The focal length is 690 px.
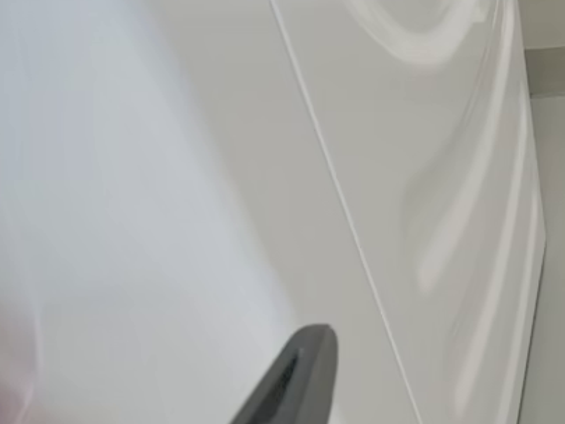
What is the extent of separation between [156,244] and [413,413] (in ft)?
0.52

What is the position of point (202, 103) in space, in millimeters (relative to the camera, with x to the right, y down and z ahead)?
(-19, -26, 185)

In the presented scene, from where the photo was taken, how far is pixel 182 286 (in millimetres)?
223

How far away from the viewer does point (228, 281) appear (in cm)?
21.4

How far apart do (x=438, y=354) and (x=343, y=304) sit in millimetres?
121

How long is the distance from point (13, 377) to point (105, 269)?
132mm

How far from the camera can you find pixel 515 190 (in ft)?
1.84

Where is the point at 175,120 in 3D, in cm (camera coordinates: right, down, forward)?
(-2.5, -2.2, 18.4)

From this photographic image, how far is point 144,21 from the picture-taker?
17.2cm

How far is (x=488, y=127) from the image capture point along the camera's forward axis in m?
0.48

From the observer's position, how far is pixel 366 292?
0.27 meters

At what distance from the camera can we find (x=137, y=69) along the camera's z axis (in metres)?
0.18

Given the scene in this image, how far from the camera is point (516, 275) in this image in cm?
56.2

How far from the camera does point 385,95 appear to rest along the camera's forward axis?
29.6 cm

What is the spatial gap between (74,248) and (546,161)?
76.0cm

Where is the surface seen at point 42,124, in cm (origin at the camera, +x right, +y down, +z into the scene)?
(-6.0, -2.1, 20.0)
